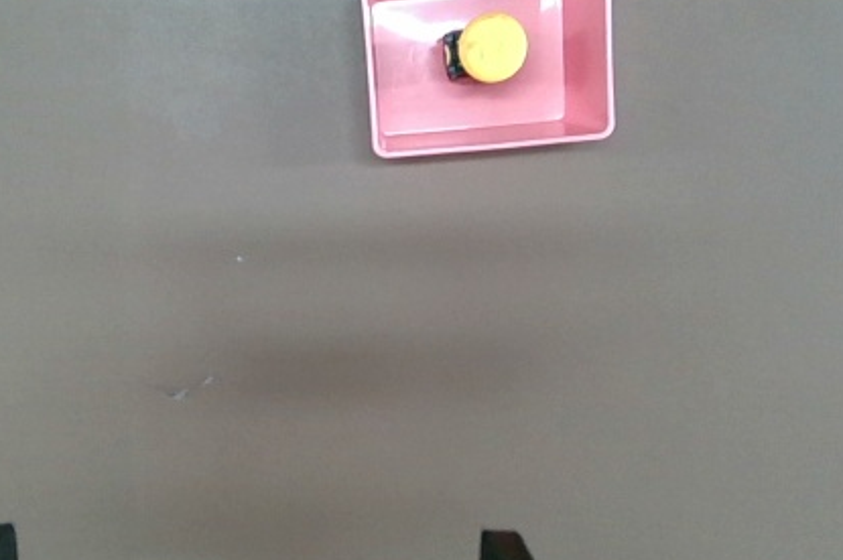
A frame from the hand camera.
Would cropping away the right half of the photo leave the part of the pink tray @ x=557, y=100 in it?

No

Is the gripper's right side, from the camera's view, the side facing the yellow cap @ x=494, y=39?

Yes

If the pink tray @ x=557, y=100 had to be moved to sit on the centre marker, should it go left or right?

Left

